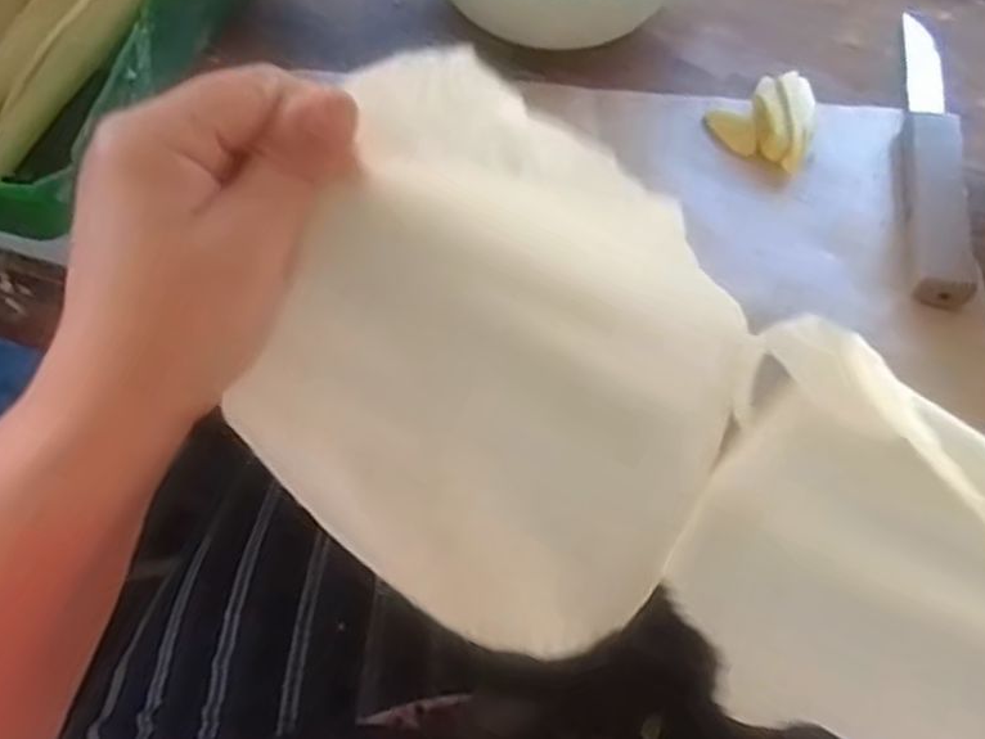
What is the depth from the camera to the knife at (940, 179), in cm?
42.2
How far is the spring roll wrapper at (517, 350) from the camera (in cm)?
27.9
